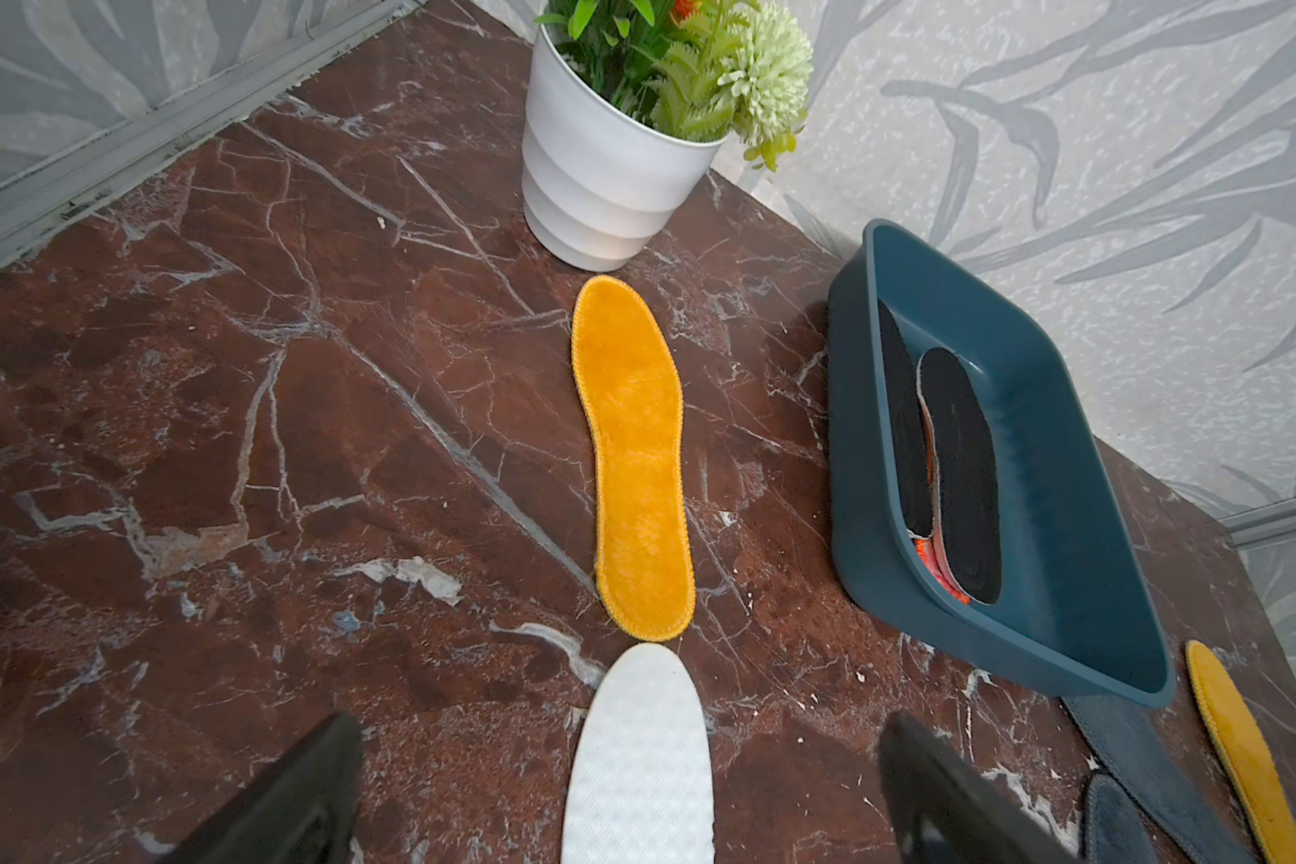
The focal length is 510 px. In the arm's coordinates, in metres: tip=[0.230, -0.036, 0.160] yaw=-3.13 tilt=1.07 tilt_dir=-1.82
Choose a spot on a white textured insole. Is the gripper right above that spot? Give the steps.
White textured insole: at (640, 796)
Going straight down, the gripper lands at: (468, 764)
Offset right in the image ~ 0.078 m
Offset up in the image ~ -0.012 m
Image right, in the arm's axes = (cos(yaw), sin(yaw)) = (cos(-3.13), sin(-3.13)) = (-1.000, -0.012)
Image up, in the arm's axes = (-sin(yaw), cos(yaw)) = (0.012, -1.000)
Move = offset right * image right + offset up * image up = 0.078 * (-1.000, -0.012) + (-0.012) * (0.012, -1.000) = (-0.078, 0.011) m
Goal = tip + move = (0.230, -0.036) + (-0.078, 0.011) = (0.152, -0.025) m
Distance to move = sqrt((-0.078)**2 + 0.011**2) = 0.079 m
Lined up (within 0.02 m)? 0.079 >= 0.02, so no
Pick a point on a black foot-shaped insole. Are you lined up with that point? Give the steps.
Black foot-shaped insole: at (909, 439)
Going straight down, the gripper lands at: (468, 764)
Offset right in the image ~ 0.303 m
Offset up in the image ~ 0.210 m
Image right, in the arm's axes = (cos(yaw), sin(yaw)) = (cos(-3.13), sin(-3.13)) = (-1.000, -0.012)
Image up, in the arm's axes = (-sin(yaw), cos(yaw)) = (0.012, -1.000)
Move = offset right * image right + offset up * image up = 0.303 * (-1.000, -0.012) + 0.210 * (0.012, -1.000) = (-0.300, -0.214) m
Goal = tip + move = (0.230, -0.036) + (-0.300, -0.214) = (-0.070, -0.250) m
Distance to move = sqrt((-0.300)**2 + (-0.214)**2) = 0.369 m
Lined up (within 0.02 m)? 0.369 >= 0.02, so no
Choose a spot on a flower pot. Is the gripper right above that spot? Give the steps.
Flower pot: at (609, 176)
Going straight down, the gripper lands at: (468, 764)
Offset right in the image ~ 0.023 m
Offset up in the image ~ 0.278 m
Image right, in the arm's axes = (cos(yaw), sin(yaw)) = (cos(-3.13), sin(-3.13)) = (-1.000, -0.012)
Image up, in the arm's axes = (-sin(yaw), cos(yaw)) = (0.012, -1.000)
Move = offset right * image right + offset up * image up = 0.023 * (-1.000, -0.012) + 0.278 * (0.012, -1.000) = (-0.020, -0.278) m
Goal = tip + move = (0.230, -0.036) + (-0.020, -0.278) = (0.210, -0.314) m
Distance to move = sqrt((-0.020)**2 + (-0.278)**2) = 0.279 m
Lined up (within 0.02 m)? 0.279 >= 0.02, so no
